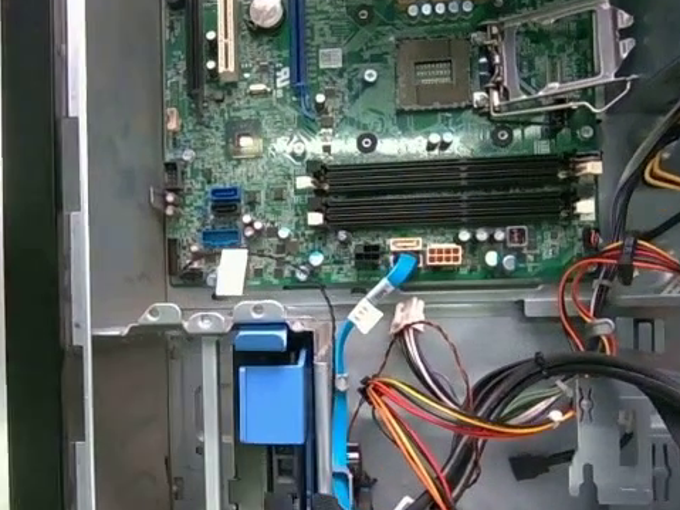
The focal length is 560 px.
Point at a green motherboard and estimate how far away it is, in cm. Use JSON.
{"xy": [334, 144], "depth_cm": 32.5}
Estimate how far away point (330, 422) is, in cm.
19.7
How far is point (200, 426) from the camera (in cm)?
35.0
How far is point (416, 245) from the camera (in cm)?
31.1
